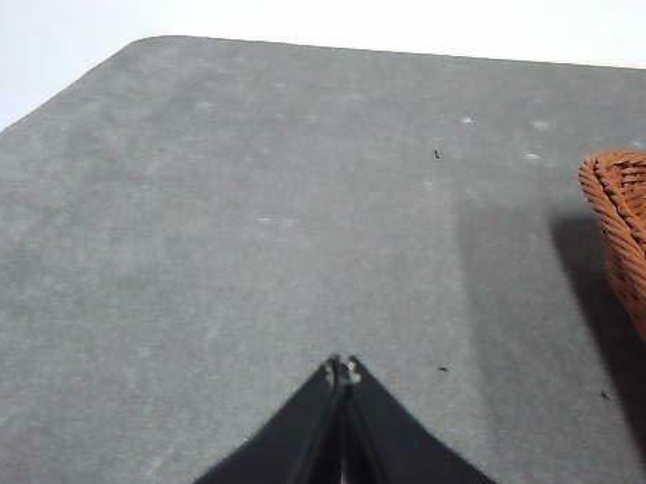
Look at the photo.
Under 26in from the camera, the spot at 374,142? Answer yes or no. yes
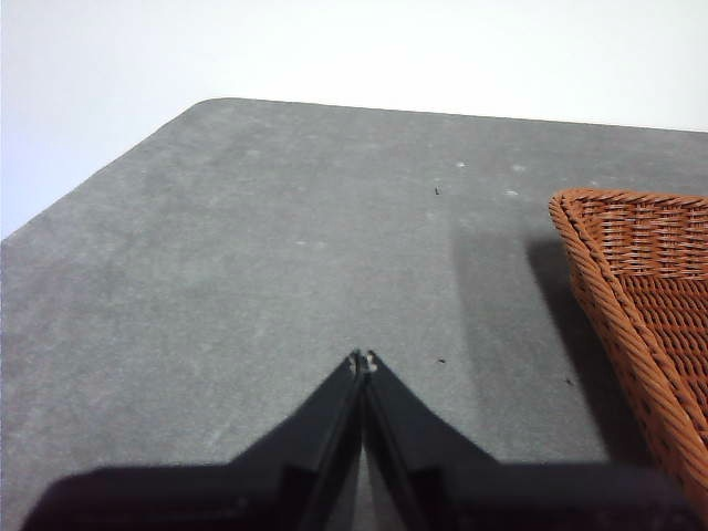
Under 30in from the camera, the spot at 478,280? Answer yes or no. yes
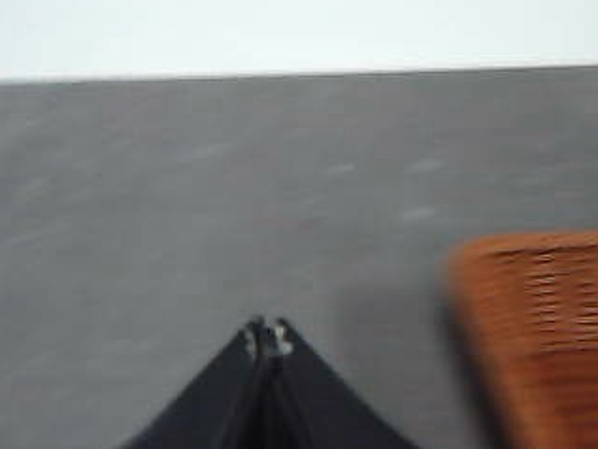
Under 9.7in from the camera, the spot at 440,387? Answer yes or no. no
